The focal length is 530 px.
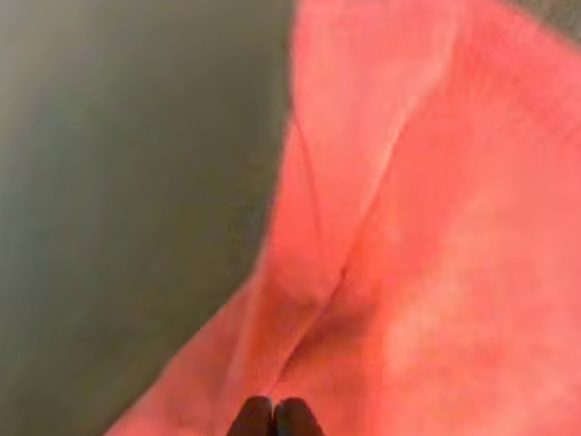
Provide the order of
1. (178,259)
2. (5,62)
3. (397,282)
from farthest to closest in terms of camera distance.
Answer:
(5,62) → (178,259) → (397,282)

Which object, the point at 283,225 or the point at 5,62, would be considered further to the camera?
the point at 5,62

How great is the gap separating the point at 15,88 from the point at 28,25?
0.095ft

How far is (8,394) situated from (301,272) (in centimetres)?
17.0

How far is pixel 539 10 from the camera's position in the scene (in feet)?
0.43

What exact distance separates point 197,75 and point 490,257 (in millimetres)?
114

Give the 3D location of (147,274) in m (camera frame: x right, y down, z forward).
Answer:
(-0.054, 0.021, 0.197)

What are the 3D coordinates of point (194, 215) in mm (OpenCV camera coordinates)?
(-34, -1, 185)

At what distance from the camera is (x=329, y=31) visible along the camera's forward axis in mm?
160

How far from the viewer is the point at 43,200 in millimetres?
229

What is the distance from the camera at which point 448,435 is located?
141mm

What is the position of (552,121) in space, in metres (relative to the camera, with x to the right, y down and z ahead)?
(0.063, -0.023, 0.130)

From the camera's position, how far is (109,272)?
0.21m

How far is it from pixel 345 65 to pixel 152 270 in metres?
0.10

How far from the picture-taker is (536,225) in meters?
0.13

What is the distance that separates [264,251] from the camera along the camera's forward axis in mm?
170

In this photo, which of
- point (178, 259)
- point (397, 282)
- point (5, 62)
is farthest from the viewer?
point (5, 62)

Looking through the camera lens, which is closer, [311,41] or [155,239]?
[311,41]

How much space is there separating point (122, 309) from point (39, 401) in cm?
7.1

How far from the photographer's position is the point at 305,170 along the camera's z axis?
16.3 cm

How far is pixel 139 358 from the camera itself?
199mm

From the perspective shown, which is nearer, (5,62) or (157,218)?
(157,218)

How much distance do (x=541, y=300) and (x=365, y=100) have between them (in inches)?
2.80
